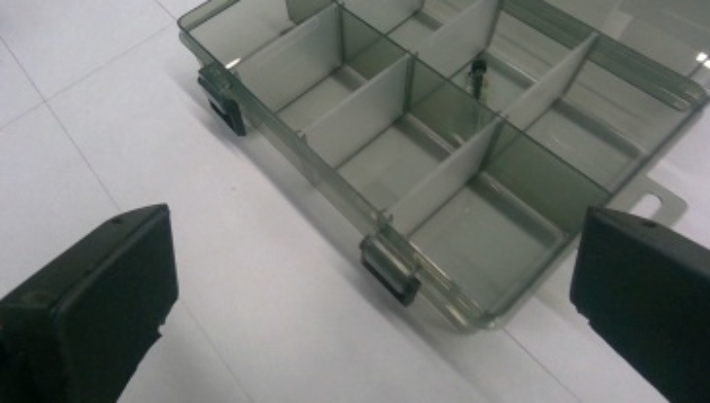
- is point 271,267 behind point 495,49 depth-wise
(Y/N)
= N
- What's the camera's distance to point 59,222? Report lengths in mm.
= 200
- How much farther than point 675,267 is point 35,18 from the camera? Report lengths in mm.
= 196
